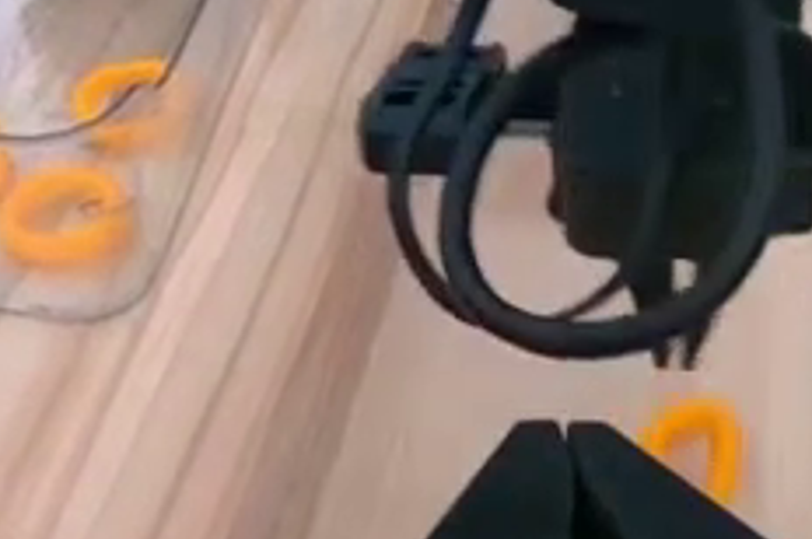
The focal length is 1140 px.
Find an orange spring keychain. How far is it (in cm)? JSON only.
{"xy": [701, 414], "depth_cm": 43.4}
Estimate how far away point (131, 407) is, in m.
0.420
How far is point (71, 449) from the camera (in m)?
0.407
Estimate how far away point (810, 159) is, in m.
0.242
